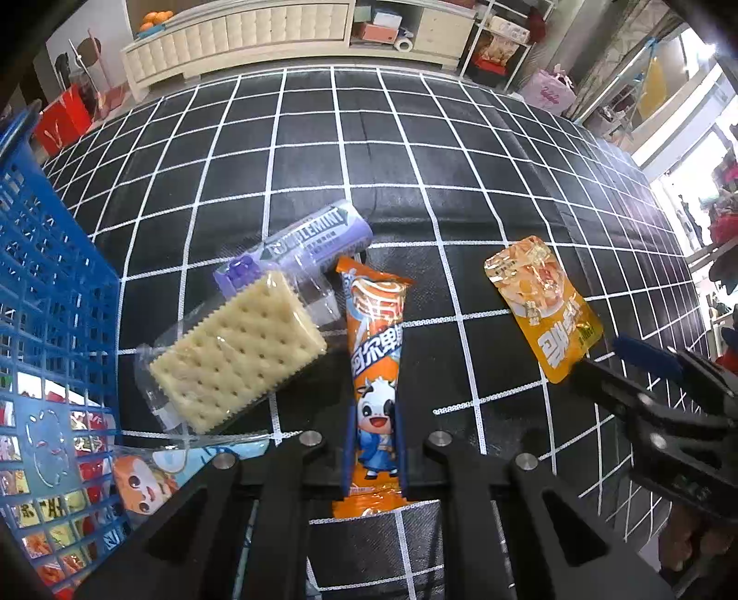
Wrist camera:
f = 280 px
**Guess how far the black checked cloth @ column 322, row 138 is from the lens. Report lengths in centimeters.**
It's about 17.5 centimeters away.

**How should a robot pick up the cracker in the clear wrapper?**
Grip it gently by its edges so that it doesn't crack or crumble.

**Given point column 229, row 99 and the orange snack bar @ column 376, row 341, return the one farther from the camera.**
Point column 229, row 99, I'd say.

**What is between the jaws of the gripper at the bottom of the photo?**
An orange packet with a cartoon cow

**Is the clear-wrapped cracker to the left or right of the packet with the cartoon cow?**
Left

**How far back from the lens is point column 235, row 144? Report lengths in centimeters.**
The depth is 16.3 centimeters.

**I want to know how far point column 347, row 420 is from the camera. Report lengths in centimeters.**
Roughly 9.0 centimeters from the viewpoint.

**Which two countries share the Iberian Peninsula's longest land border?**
Spain and Portugal share the longest land border on the Iberian Peninsula.

